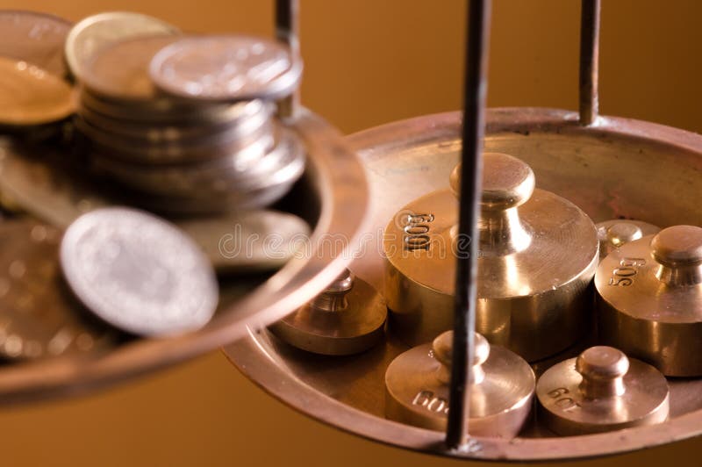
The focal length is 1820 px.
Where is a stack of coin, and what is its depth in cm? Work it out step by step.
Location: (188, 122)
Opposite edges: (72, 71), (304, 157)
Size in the image = √((304 - 72)² + (157 - 71)²) = 247 px
Actual size ≈ 2.7 cm
Depth = focal length × actual size / size in the image = 1820 × 2.7 / 247 = 19.9 cm
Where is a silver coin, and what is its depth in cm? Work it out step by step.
Location: (217, 170)
Opposite edges: (99, 168), (303, 161)
Size in the image = √((303 - 99)² + (168 - 161)²) = 204 px
Actual size ≈ 2.2 cm
Depth = focal length × actual size / size in the image = 1820 × 2.2 / 204 = 19.6 cm
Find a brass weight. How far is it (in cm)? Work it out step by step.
Location: (508, 263)
Opposite edges: (387, 260), (596, 265)
Size in the image = √((596 - 387)² + (265 - 260)²) = 209 px
Actual size ≈ 3.0 cm
Depth = focal length × actual size / size in the image = 1820 × 3.0 / 209 = 26.1 cm
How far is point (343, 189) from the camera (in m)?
0.203
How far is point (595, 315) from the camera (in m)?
0.269
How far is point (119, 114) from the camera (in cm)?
19.5
